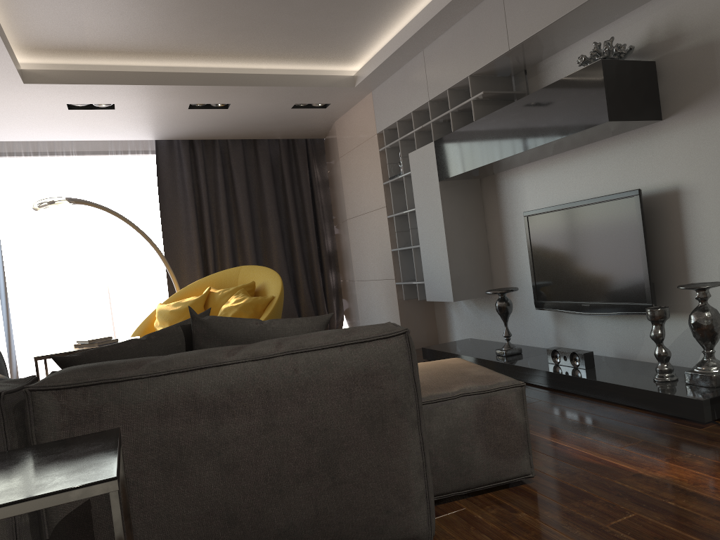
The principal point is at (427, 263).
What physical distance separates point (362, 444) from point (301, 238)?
623cm

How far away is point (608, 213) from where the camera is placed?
359cm

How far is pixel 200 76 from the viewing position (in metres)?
5.10

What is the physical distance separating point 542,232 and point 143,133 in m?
4.51

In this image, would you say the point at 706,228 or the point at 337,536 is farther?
the point at 706,228

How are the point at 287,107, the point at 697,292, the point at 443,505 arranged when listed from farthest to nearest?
the point at 287,107
the point at 697,292
the point at 443,505

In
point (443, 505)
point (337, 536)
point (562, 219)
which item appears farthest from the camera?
point (562, 219)

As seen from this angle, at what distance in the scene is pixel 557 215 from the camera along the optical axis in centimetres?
401

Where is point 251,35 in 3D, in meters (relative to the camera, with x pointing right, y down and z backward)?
(-1.33, -1.72, -4.65)

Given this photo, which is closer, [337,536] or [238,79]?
[337,536]

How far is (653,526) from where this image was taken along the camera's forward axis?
1852 mm

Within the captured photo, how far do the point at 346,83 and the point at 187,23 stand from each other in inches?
64.8

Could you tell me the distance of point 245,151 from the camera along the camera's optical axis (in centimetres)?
748

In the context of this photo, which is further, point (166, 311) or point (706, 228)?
point (166, 311)

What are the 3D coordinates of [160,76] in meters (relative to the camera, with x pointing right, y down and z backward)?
(-2.14, -1.50, -4.96)

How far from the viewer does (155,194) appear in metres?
7.21

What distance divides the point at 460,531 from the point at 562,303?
2.30 meters

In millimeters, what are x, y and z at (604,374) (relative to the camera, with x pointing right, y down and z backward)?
(983, 617, -3451)

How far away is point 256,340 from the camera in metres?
2.02

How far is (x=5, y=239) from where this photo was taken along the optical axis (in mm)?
6408

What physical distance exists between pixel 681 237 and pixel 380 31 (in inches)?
114

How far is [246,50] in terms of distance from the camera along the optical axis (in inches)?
194

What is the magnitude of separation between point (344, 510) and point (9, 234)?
6.36 m
